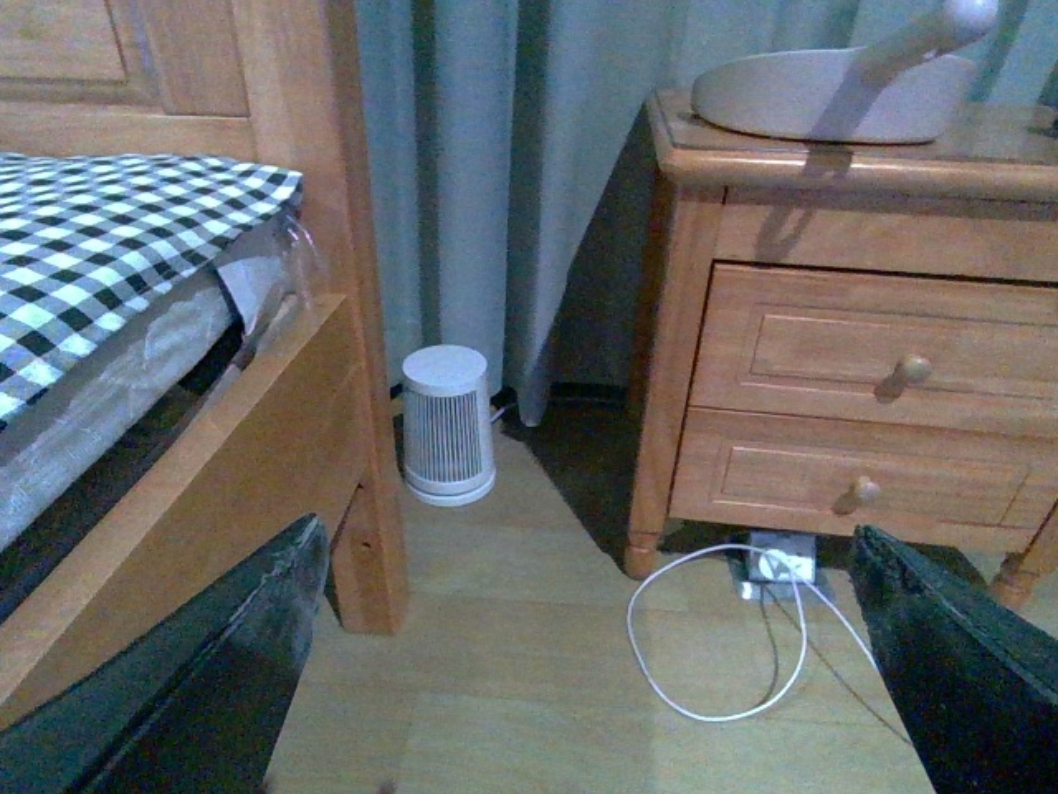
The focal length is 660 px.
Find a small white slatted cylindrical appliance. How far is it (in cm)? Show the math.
Position in the image: (448, 424)
Opposite edges: (448, 344), (448, 505)
Span in the image = 505 − 344 = 161 px
Physical span ≈ 21.8 cm
Distance from the camera = focal length × physical span ÷ span in the image = 660 × 21.8 ÷ 161 = 89.4 cm
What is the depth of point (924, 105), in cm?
51.7
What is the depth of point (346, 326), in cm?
48.3
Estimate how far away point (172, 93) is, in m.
0.429
